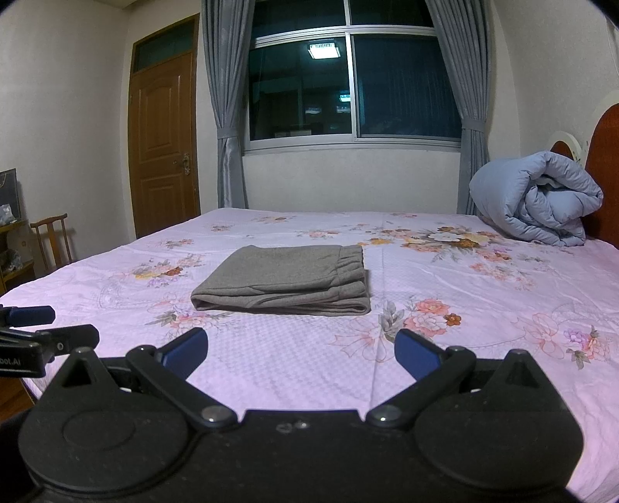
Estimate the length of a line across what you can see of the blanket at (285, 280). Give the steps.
Actual size: about 29.0 cm
Endpoints: (203, 281), (365, 280)
Size in the image = sqrt((365 - 203)^2 + (281 - 280)^2) = 162 px
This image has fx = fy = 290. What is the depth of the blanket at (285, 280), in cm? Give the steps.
Depth = focal length * actual size / size in the image = 290 * 29.0 / 162 = 51.9 cm
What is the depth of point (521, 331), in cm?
33.7
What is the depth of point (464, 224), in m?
1.111
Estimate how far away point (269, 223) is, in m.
1.259
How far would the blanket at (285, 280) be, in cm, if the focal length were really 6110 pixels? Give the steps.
Depth = focal length * actual size / size in the image = 6110 * 29.0 / 162 = 1093.8 cm
